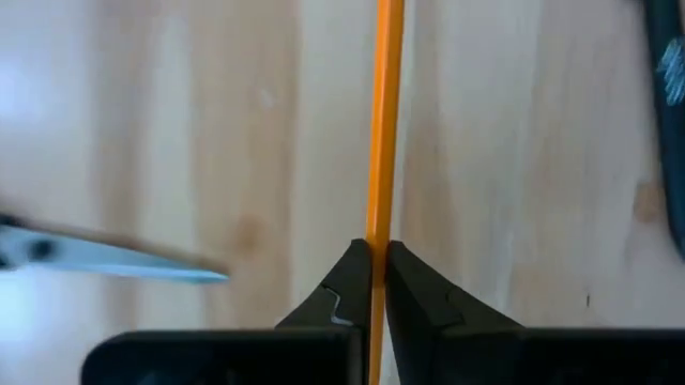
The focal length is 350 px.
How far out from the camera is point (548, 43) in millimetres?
127

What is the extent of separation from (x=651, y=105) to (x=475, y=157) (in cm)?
6.6

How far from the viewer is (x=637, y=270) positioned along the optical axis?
5.41 inches

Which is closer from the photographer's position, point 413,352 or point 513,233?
point 413,352

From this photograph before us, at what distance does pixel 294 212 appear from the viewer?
14.3 centimetres

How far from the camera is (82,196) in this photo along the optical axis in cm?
14.7

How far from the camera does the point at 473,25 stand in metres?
0.128

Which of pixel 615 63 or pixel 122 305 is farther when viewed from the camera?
pixel 122 305

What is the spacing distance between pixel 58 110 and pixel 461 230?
17.3 cm

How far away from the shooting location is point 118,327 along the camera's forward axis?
0.511 feet

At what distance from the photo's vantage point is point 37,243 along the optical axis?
14.7 centimetres

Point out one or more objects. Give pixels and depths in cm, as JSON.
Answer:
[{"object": "orange pencil", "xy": [381, 118], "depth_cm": 9.4}]

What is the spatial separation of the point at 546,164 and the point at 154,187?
159 millimetres

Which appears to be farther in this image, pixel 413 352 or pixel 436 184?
pixel 436 184

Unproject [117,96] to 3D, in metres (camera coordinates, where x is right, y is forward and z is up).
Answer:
(-0.093, 0.140, 0.040)

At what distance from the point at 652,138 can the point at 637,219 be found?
32mm

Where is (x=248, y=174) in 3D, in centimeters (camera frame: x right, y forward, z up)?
(-3.9, 14.2, 0.9)

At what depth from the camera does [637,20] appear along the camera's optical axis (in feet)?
0.405
